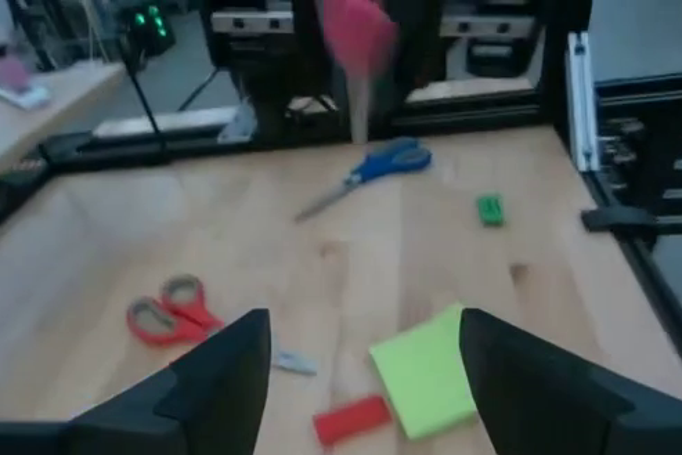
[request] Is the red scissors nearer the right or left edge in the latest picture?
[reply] left
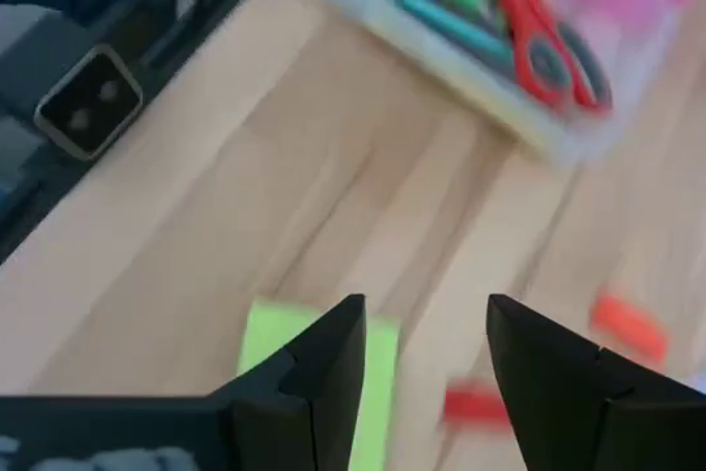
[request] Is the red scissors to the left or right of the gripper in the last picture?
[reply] right
